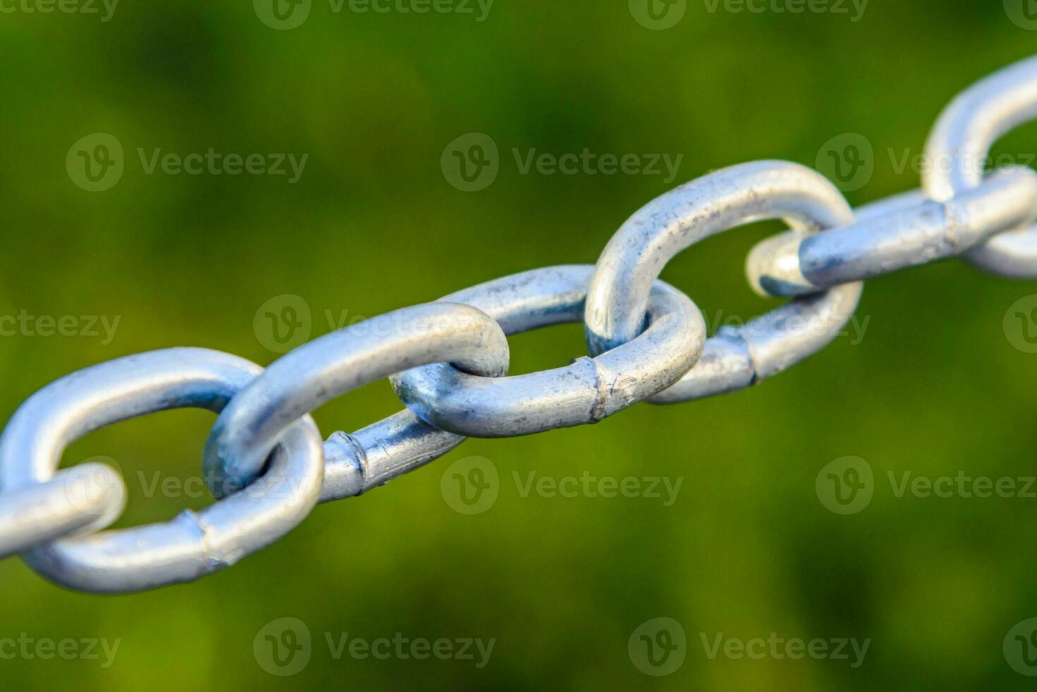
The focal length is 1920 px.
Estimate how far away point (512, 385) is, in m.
0.230
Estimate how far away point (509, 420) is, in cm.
22.9
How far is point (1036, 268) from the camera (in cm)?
27.6
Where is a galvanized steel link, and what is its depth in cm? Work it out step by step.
Position in the image: (560, 383)
Endpoints: (401, 398), (703, 324)
Apparent span = √((703 − 401)² + (398 − 324)²) = 311 px
Actual span ≈ 3.8 cm
Distance = focal length × actual span / apparent span = 1920 × 3.8 / 311 = 23.5 cm
